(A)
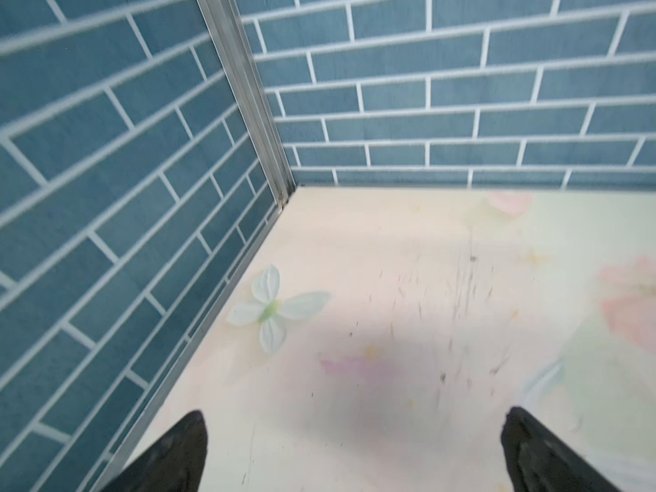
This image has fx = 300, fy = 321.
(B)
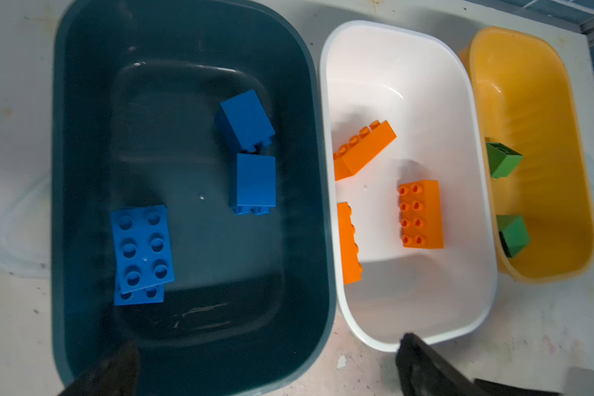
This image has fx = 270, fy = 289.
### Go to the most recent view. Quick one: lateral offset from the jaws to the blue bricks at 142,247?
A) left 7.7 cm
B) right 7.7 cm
A

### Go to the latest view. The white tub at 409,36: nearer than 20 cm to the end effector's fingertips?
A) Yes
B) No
B

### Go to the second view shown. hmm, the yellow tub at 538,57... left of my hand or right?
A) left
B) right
B

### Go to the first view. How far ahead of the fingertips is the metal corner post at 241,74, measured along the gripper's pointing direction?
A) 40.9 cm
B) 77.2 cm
A

